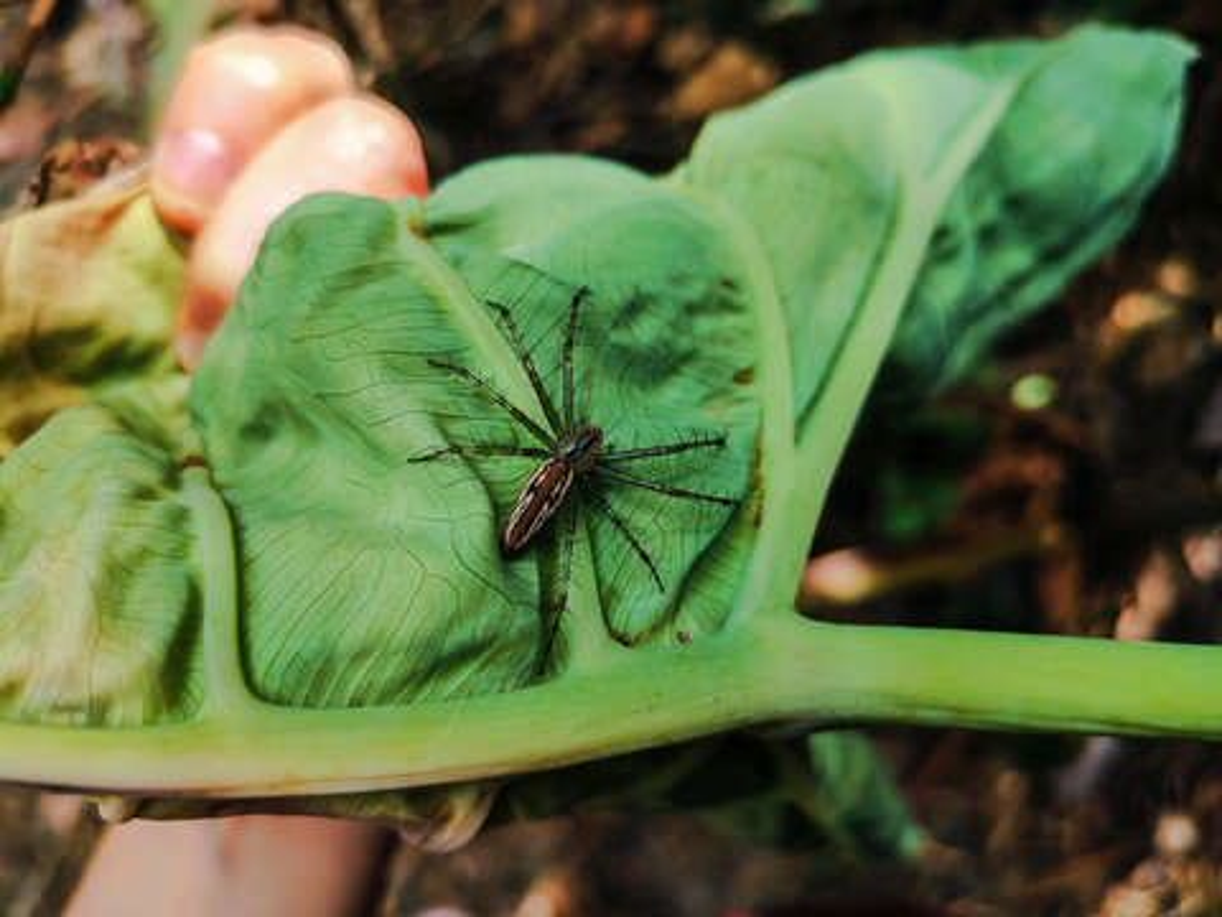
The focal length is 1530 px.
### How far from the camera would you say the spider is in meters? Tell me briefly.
Close to 0.160 metres.

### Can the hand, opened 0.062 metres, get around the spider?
Yep

